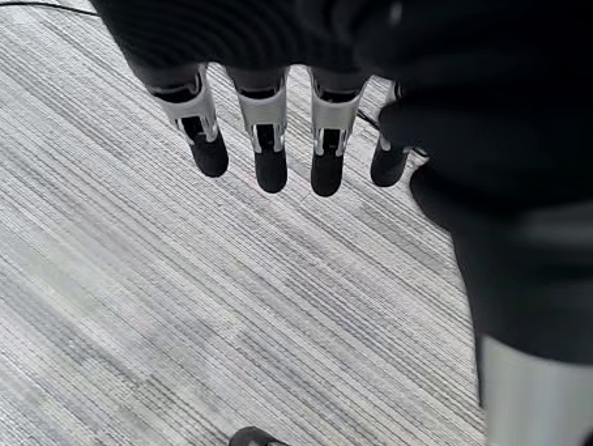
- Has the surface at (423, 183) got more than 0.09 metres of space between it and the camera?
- No.
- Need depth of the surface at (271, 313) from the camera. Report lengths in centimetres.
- Estimated at 54.6 centimetres.
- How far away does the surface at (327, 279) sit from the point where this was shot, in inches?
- That's 22.6 inches.
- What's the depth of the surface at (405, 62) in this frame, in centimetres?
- 5.5 centimetres or so.
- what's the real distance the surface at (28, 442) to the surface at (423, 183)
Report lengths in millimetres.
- I'd say 568 millimetres.
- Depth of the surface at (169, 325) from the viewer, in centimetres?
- Around 52.5 centimetres.
